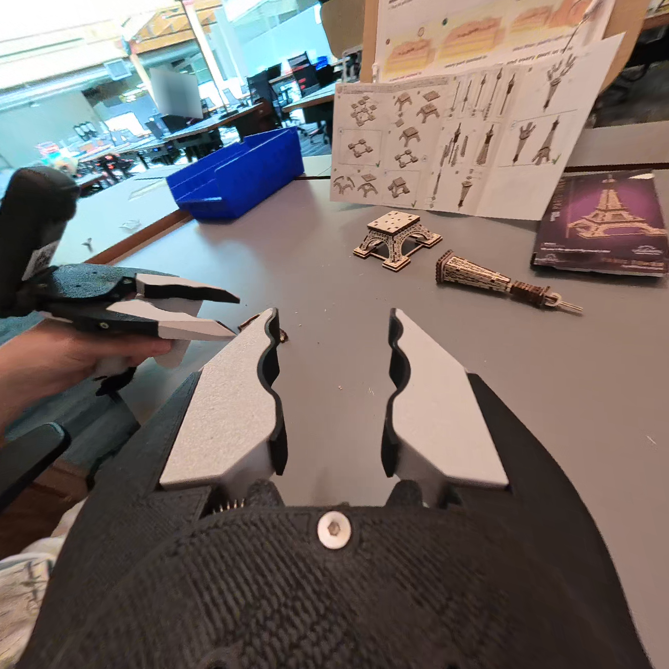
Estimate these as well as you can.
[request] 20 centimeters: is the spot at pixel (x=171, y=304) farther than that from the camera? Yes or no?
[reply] yes
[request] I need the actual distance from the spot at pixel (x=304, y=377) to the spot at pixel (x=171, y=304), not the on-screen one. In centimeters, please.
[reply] ~17 centimeters
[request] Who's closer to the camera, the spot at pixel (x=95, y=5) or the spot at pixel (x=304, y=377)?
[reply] the spot at pixel (x=304, y=377)
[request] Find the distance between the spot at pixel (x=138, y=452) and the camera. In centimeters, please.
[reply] ~7 centimeters
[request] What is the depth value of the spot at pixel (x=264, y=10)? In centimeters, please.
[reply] ~491 centimeters
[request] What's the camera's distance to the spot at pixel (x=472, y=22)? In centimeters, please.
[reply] ~35 centimeters
